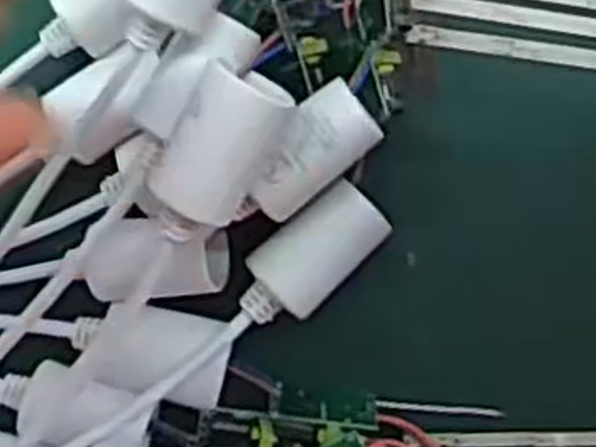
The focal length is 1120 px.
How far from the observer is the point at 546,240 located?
15.17 inches

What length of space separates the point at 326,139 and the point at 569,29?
0.103 metres

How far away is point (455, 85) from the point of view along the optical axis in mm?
378

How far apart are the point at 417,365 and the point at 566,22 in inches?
5.00

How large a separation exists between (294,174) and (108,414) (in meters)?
0.104

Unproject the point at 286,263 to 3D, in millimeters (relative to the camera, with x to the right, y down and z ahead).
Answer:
(-4, 13, 362)

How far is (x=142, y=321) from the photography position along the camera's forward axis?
37.2 cm

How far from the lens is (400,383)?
1.282 feet

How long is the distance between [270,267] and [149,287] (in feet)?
0.137

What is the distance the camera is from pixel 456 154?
0.382 m

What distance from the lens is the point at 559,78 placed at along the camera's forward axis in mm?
377

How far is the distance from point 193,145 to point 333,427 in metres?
0.114

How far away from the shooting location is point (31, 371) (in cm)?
38.2

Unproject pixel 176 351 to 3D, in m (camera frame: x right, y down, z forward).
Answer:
(-0.041, 0.043, 0.374)

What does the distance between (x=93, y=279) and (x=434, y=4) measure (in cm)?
14.8

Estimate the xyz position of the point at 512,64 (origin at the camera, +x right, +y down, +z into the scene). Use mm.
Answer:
(72, -53, 376)

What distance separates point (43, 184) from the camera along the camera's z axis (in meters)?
0.363

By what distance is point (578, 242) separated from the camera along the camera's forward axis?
1.262 ft
